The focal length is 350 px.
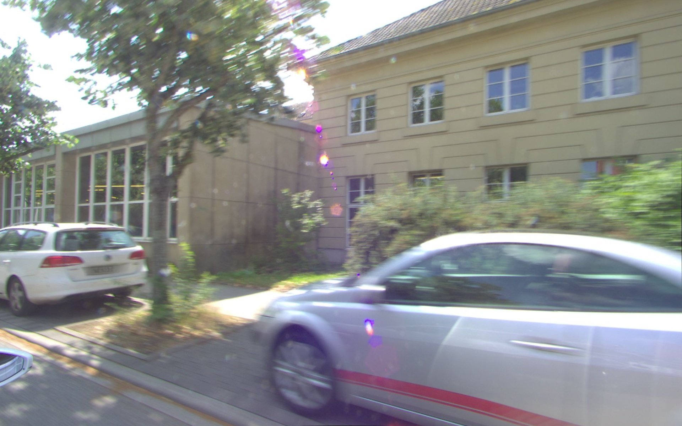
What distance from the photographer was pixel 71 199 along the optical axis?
44.2 feet

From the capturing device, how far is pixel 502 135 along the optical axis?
11.0 metres

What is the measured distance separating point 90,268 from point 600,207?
840 cm

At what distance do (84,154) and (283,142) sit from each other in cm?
792

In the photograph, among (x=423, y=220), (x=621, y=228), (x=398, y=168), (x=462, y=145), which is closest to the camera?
(x=621, y=228)

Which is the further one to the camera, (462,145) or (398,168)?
(398,168)

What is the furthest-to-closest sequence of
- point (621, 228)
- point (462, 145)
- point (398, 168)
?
1. point (398, 168)
2. point (462, 145)
3. point (621, 228)

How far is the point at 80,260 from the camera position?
5625 millimetres

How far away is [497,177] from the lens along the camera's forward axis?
1374 cm

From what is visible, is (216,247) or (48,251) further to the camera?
(216,247)

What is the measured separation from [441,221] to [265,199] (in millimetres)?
6804

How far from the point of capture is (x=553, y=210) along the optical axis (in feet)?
19.2

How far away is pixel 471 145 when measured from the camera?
37.5ft

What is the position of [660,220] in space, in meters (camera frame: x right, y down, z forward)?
(5.11, 0.01, 5.59)

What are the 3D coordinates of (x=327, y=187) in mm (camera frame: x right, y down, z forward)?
(-571, -1277, 14283)

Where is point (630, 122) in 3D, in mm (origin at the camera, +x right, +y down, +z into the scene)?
(7754, -2511, 9361)

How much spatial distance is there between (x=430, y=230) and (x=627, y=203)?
3.58 metres

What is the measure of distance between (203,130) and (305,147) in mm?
8213

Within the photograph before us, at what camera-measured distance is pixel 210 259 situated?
388 inches

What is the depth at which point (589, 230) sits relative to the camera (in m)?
5.11

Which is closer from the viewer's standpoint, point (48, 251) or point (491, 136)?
point (48, 251)

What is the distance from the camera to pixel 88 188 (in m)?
14.1

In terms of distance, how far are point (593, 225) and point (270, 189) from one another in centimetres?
923
